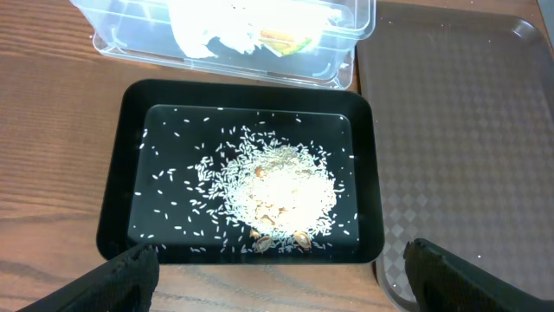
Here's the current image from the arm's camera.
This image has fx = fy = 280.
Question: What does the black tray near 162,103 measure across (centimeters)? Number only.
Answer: 19.2

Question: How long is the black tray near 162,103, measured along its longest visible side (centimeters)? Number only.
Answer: 27.6

